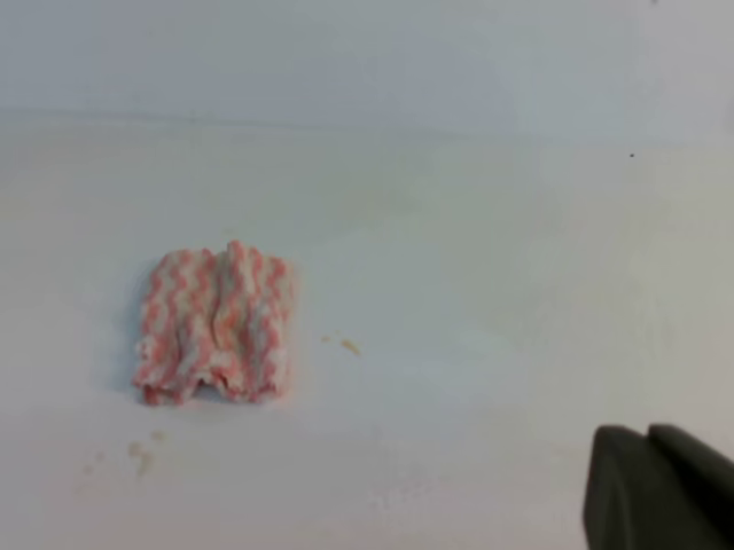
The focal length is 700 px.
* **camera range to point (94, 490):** 26 centimeters
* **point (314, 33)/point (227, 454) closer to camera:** point (227, 454)
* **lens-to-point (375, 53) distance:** 50 centimeters
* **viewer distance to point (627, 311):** 38 centimeters
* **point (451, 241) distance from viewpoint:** 42 centimeters
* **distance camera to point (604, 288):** 40 centimeters
